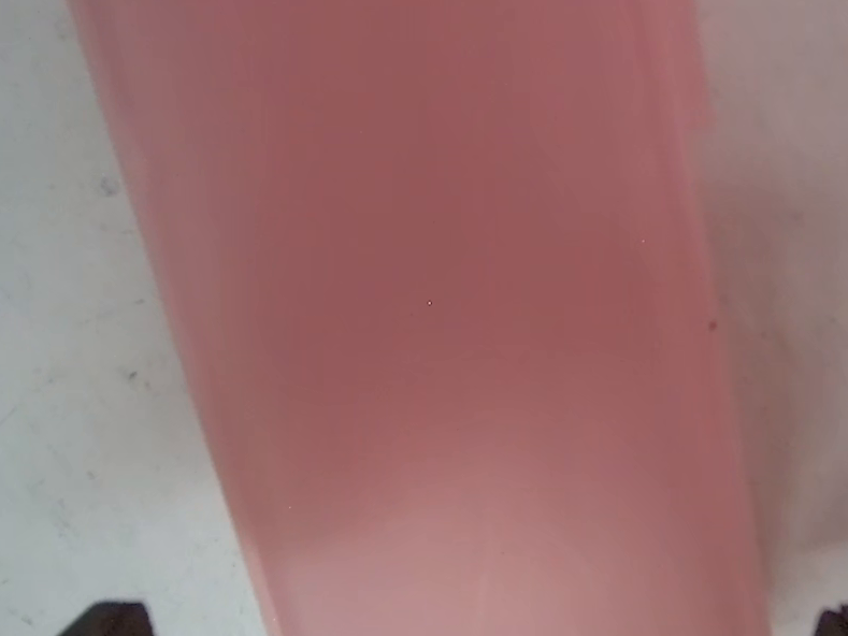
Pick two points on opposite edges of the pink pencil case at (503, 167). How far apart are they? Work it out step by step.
Actual size ≈ 9.0 cm
Edges: (151, 257), (695, 118)
Size in the image = √((695 − 151)² + (257 − 118)²) = 561 px
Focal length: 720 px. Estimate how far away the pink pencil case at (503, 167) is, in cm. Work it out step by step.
Distance from the camera = focal length × actual size / size in the image = 720 × 9.0 / 561 = 11.6 cm
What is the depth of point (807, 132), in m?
0.10
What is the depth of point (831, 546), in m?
0.11
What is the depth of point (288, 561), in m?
0.13
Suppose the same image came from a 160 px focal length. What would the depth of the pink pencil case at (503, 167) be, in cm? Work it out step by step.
Distance from the camera = focal length × actual size / size in the image = 160 × 9.0 / 561 = 2.6 cm
